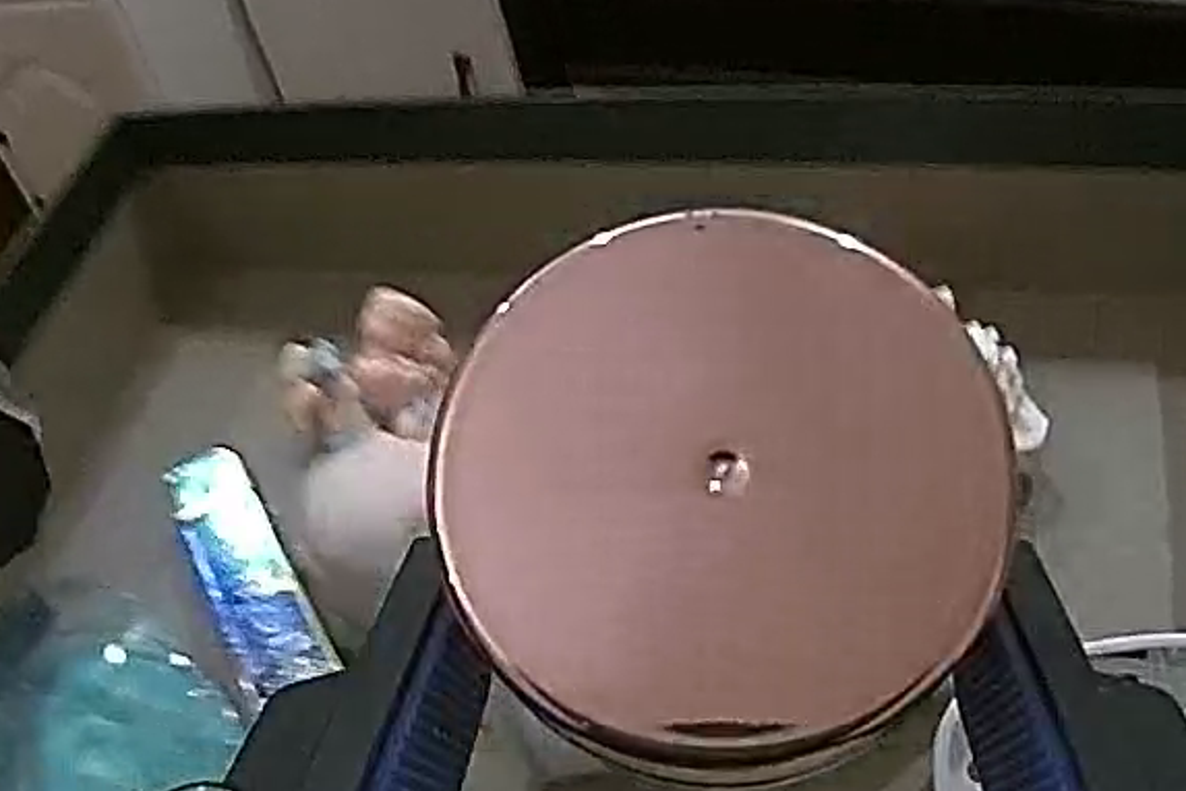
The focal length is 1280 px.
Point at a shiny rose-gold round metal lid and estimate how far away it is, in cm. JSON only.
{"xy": [721, 466], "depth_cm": 9.8}
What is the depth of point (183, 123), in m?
0.307
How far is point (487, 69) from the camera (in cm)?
119.1
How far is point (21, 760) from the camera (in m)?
0.224
